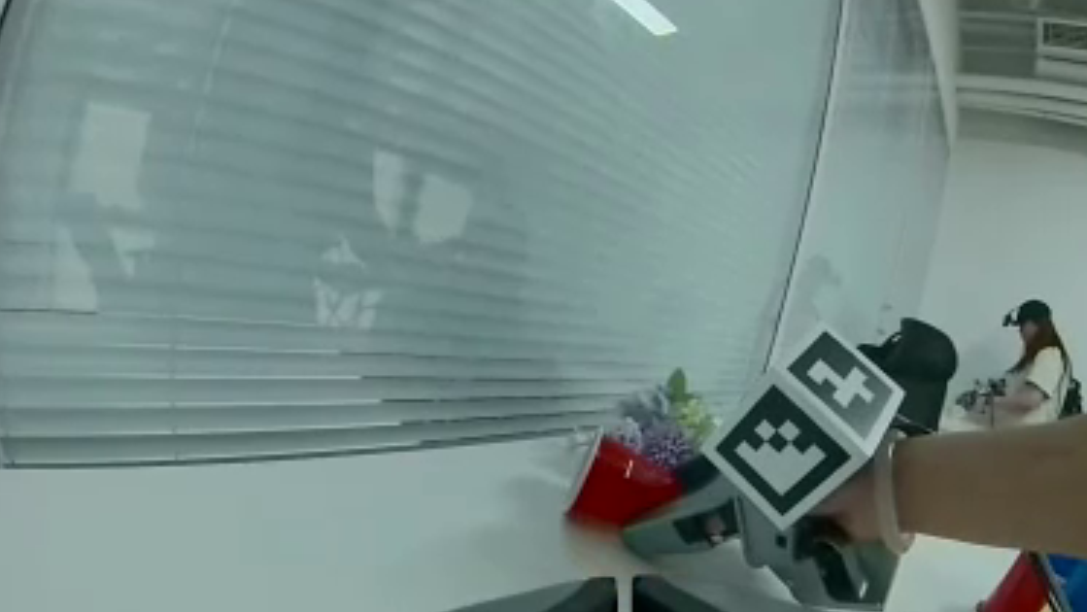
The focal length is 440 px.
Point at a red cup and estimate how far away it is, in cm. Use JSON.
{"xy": [616, 491], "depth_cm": 32.0}
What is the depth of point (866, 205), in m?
1.173
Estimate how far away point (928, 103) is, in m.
1.605
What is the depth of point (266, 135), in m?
0.239
